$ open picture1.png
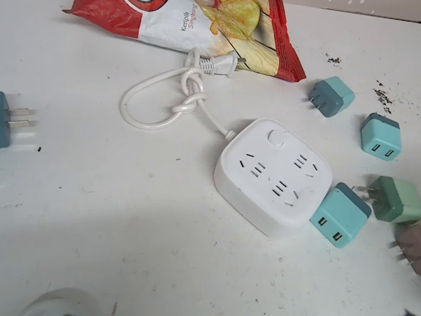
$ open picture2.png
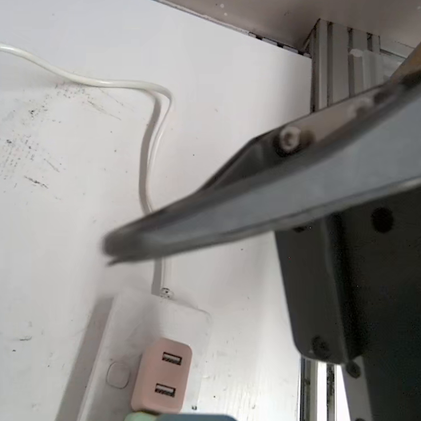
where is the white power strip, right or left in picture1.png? right
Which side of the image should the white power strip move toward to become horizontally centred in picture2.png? right
